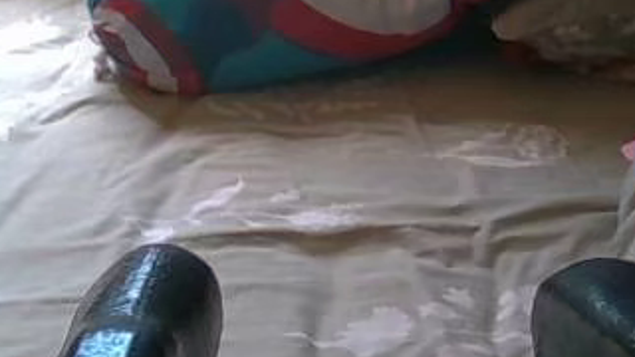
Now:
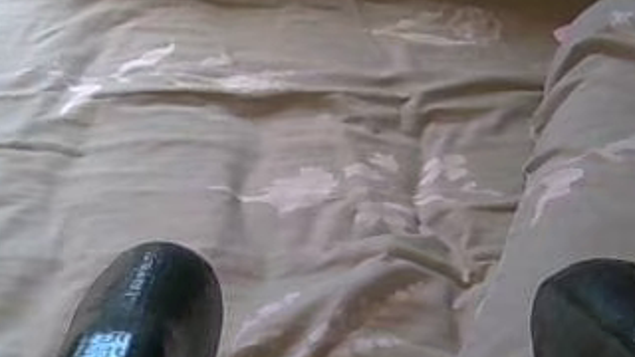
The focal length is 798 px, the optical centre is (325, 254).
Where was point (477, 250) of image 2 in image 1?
out of view
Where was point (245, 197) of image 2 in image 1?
[321, 343]
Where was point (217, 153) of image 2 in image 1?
[290, 296]
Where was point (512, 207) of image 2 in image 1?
hidden
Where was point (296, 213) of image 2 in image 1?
out of view
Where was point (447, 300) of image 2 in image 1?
out of view
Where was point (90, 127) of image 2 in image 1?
hidden
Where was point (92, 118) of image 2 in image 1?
hidden
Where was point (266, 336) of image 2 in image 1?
out of view
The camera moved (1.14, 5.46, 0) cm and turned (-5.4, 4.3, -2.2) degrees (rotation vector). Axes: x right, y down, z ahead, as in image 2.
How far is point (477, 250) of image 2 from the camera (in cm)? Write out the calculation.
In image 1: out of view, so can't triangulate
Depth by eye ≈ 60.1 cm
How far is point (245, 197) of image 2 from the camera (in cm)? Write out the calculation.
In image 1: (321, 343)
Lens distortion: small
Without the rotation = (321, 343) rotated by (5.4, -4.3, 2.2) degrees = (259, 266)
Shift in y = 266 − 197 = 69 px
Pixels from centre = 266 − 254 = 12 px
Depth = (focal length × move down − pixels from centre × move ahead) ÷ shift = (798 × 5.46 − 12 × 0) ÷ 69 = (4357.08 − 0) ÷ 69 = 4357.08 ÷ 69 = 63.1 cm
